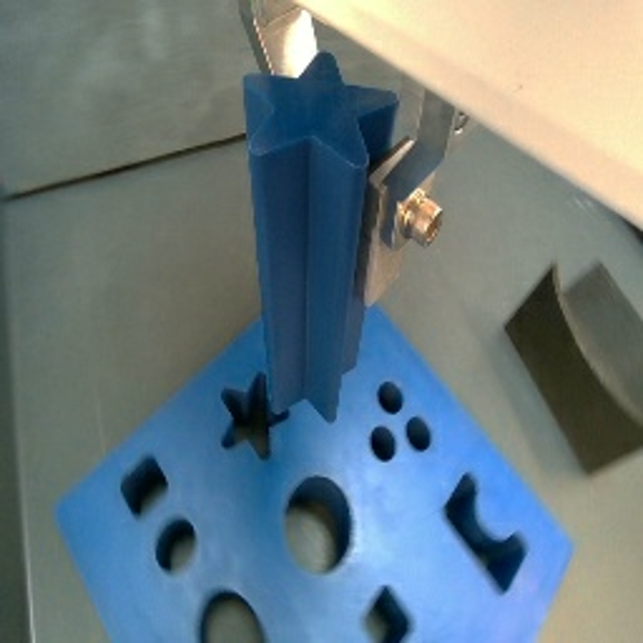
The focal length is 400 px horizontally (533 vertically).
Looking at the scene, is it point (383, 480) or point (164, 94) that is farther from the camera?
point (164, 94)

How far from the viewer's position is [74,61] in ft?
1.149

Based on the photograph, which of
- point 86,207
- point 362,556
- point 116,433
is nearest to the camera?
point 362,556

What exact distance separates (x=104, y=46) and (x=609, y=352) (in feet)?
1.696

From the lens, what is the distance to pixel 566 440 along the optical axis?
339 mm

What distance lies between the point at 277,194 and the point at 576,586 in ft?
1.073

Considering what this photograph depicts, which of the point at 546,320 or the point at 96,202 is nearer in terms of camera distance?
the point at 546,320

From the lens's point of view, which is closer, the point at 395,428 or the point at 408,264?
the point at 395,428

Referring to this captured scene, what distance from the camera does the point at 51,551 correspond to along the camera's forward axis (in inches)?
10.02

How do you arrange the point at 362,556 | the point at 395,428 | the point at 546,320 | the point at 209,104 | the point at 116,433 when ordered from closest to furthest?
the point at 362,556 → the point at 395,428 → the point at 116,433 → the point at 546,320 → the point at 209,104

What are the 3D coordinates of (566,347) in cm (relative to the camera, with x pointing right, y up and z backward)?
(20.8, -1.4, -32.0)

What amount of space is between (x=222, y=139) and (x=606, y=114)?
1.321ft

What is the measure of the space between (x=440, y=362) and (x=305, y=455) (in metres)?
0.161

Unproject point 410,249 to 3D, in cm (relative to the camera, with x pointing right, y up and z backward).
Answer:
(9.9, 5.7, -40.1)

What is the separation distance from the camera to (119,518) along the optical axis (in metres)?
0.223

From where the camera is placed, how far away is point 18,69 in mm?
336

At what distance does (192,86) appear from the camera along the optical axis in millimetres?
393

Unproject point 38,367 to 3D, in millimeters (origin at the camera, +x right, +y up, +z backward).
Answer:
(-213, -25, -301)

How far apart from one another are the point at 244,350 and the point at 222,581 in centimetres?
11.0

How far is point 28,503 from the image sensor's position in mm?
264

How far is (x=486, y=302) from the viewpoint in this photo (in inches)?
15.23

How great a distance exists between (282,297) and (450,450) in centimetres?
18.6

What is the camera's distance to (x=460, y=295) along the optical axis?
0.386 m
